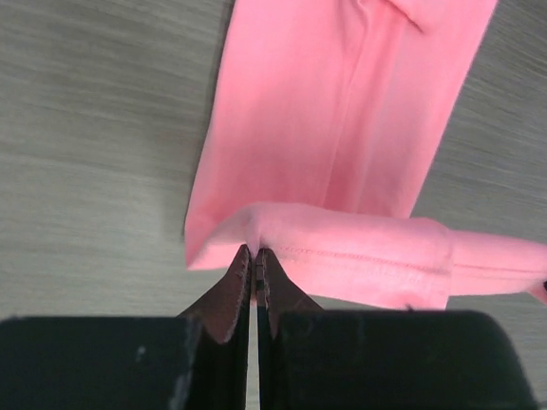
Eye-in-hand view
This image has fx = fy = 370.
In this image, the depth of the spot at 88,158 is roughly 24 cm.
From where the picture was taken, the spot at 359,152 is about 30 cm away.
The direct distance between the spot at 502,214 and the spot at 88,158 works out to 39 cm.
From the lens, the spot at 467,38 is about 31 cm away.
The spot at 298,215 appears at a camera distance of 17 cm.
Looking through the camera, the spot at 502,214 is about 39 cm away.
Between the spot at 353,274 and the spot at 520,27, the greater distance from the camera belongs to the spot at 520,27.
